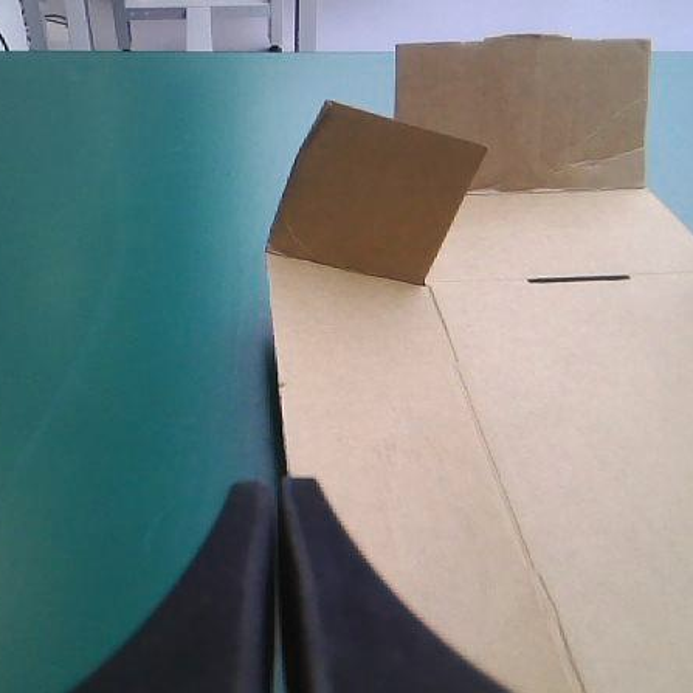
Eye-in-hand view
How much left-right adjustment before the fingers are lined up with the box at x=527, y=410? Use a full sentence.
The side offset from the fingertips to the box at x=527, y=410 works out to 12.4 centimetres to the right.
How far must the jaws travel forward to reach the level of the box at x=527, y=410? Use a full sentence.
The along-axis distance from the fingertips to the box at x=527, y=410 works out to 22.7 centimetres.
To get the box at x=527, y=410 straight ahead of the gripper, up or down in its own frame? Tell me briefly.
The gripper should go down.
